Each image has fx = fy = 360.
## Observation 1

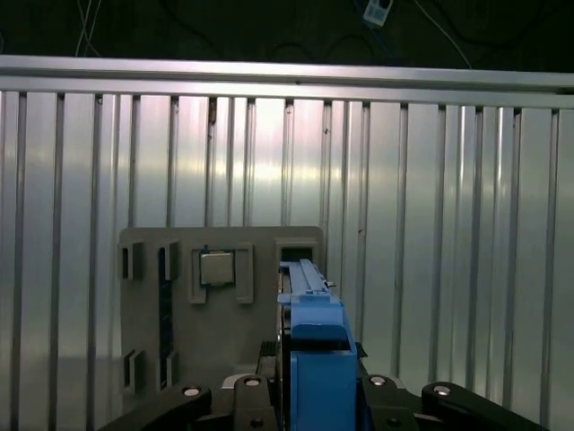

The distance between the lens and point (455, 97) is 368 mm.
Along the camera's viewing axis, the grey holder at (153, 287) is 360 mm out.
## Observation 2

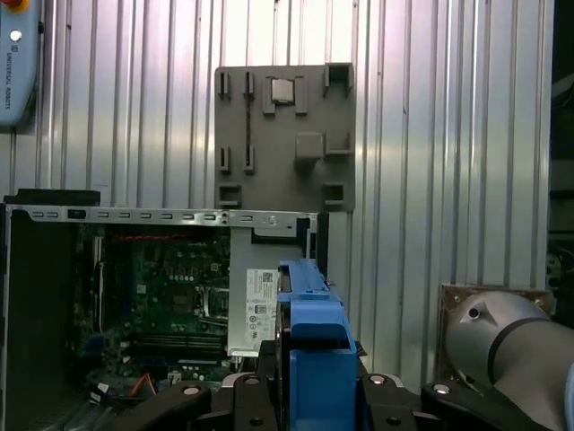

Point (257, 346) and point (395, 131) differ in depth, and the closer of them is point (257, 346).
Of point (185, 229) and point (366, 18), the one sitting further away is point (366, 18).
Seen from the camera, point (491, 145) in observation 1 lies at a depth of 370 mm.
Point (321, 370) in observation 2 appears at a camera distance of 114 mm.
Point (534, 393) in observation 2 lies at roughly 333 mm from the camera.
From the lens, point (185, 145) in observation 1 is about 369 mm away.
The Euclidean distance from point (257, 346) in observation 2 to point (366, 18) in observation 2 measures 490 mm.
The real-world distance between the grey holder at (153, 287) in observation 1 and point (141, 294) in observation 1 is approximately 15 mm.
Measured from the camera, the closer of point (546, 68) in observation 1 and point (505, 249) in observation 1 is point (505, 249) in observation 1.
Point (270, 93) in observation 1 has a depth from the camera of 368 mm.
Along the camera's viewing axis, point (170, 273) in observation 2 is 515 mm out.
